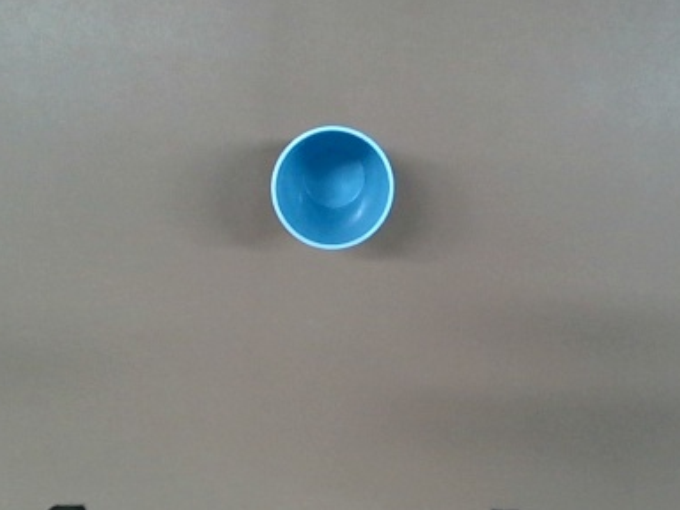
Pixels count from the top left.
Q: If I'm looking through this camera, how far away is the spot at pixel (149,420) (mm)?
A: 584 mm
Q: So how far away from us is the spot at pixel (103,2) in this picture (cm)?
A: 51.9 cm
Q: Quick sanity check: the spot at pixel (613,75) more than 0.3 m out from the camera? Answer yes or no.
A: yes
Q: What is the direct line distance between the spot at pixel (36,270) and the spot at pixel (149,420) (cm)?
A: 15.7 cm
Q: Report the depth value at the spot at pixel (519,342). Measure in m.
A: 0.571 m
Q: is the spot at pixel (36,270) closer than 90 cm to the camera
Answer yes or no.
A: yes
